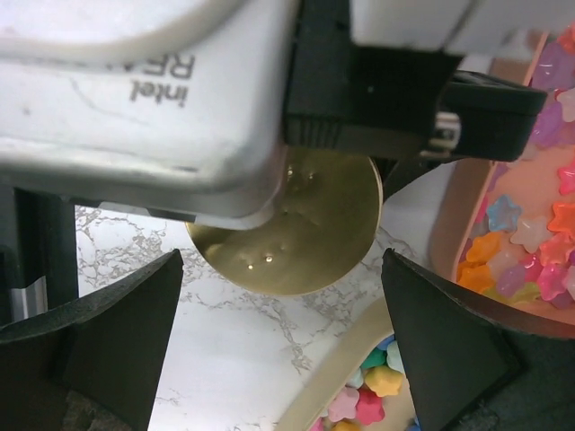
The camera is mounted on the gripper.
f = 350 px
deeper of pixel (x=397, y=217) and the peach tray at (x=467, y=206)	pixel (x=397, y=217)
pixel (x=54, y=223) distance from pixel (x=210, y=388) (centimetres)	16.2
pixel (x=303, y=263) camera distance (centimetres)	14.9
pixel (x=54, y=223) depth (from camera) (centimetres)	24.2
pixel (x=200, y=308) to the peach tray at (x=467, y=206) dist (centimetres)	17.5
